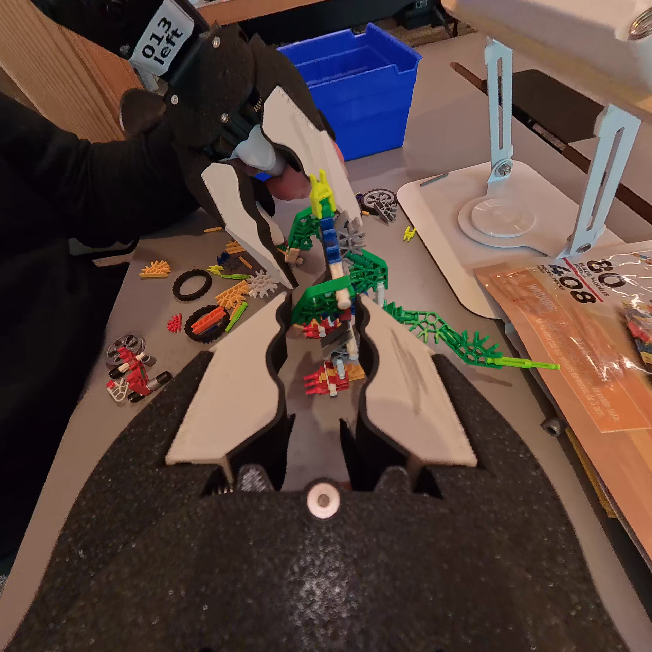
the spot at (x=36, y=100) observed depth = 22.9 in
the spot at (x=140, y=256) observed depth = 14.4 in
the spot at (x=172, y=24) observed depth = 6.1 in
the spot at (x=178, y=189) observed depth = 13.0 in
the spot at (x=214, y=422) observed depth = 2.8 in
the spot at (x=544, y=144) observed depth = 14.6 in
